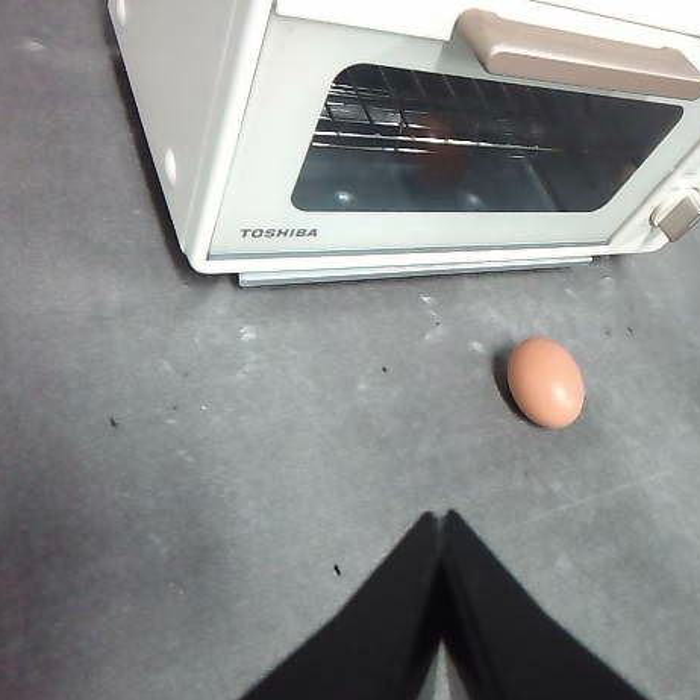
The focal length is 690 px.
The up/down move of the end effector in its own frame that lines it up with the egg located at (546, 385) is 8.7 cm down.
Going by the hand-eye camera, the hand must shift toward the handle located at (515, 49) up.
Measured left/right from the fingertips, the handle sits 2.8 cm right.
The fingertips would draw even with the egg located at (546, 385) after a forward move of 28.1 cm.
